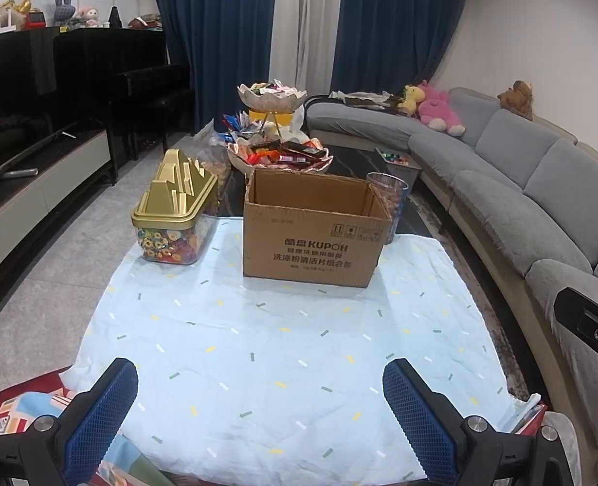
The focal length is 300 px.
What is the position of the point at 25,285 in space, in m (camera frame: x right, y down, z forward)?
(-1.173, 0.150, 0.879)

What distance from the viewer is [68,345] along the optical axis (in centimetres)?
73.1

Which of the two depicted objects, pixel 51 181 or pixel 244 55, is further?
pixel 244 55

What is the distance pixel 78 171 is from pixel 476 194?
6.477 feet

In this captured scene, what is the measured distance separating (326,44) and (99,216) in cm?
238.4

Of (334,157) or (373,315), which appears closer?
(373,315)

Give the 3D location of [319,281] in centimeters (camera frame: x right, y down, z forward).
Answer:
(3.7, 6.9, 53.2)

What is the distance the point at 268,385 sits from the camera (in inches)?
14.20

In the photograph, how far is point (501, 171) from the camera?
5.411 ft

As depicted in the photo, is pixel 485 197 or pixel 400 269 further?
pixel 485 197

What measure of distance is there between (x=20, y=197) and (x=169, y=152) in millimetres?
950

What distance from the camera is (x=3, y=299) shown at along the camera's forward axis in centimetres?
77.8

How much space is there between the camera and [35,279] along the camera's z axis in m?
0.919

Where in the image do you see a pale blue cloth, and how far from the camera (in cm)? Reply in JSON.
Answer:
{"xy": [278, 334], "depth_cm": 43.1}

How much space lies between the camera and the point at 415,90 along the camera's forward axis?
235.9 cm

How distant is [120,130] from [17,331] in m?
1.523

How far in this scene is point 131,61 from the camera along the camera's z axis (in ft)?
5.755

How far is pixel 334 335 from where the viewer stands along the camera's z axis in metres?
0.445
